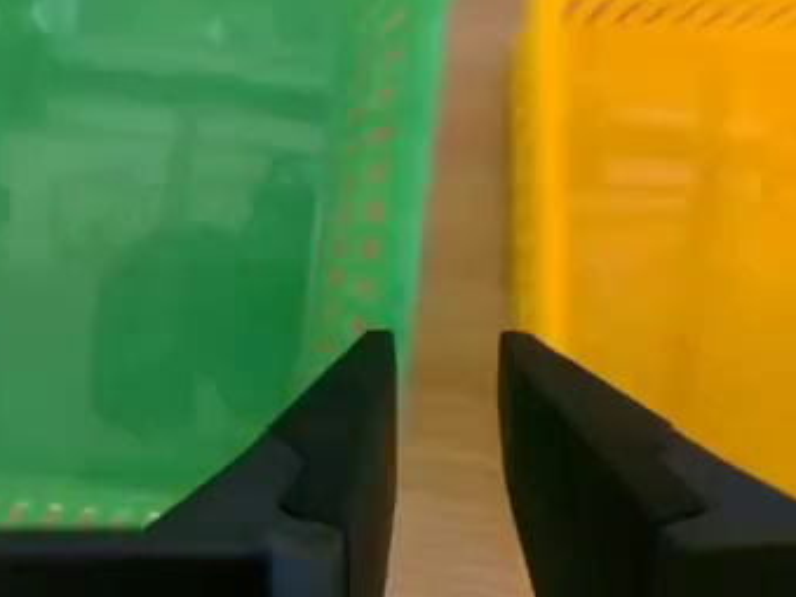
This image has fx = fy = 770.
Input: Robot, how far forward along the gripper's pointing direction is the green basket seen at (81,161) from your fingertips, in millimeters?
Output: 75 mm.
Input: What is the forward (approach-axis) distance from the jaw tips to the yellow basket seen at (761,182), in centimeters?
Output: 9.7 cm.
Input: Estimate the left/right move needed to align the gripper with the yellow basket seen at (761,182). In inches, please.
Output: Right: 3.5 in.
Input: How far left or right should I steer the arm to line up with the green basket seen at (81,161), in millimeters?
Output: Left: 82 mm.
